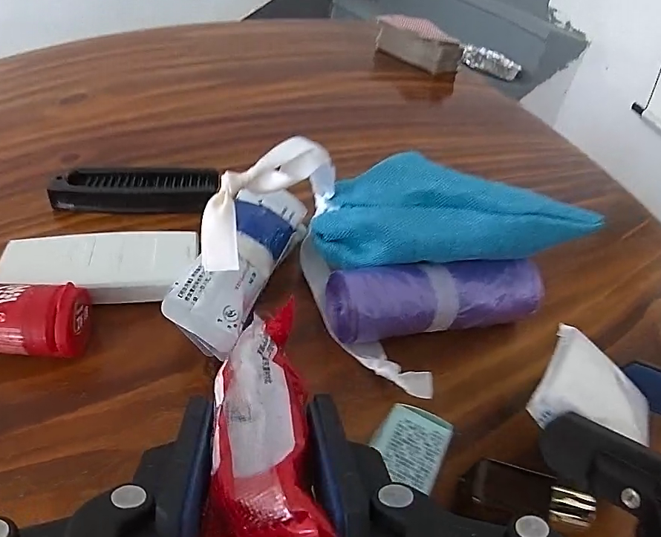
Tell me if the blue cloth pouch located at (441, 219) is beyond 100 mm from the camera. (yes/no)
Yes.

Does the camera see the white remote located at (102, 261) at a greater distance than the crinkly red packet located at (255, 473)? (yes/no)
Yes.

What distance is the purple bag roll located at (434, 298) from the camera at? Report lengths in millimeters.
About 197 mm from the camera.

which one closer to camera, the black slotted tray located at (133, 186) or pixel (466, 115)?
The black slotted tray located at (133, 186), by the look of it.

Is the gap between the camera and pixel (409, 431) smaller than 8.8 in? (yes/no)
Yes.

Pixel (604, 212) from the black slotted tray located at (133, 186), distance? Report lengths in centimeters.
I get 37.9 cm.

